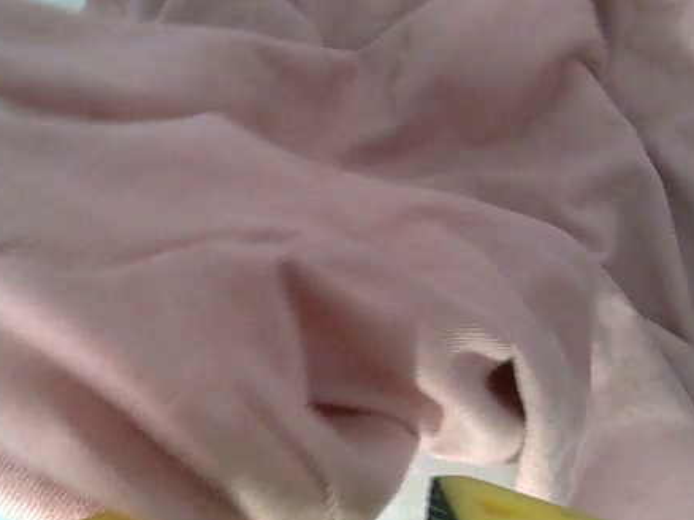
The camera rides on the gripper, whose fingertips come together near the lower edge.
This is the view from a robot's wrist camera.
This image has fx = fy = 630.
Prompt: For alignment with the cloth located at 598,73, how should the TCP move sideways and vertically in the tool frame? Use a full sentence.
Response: The planar move that aligns the end effector with the cloth located at 598,73 is 9.2 cm to the right and 4.1 cm up.

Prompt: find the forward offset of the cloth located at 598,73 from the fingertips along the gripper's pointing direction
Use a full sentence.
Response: The along-axis distance from the fingertips to the cloth located at 598,73 works out to 15.4 cm.

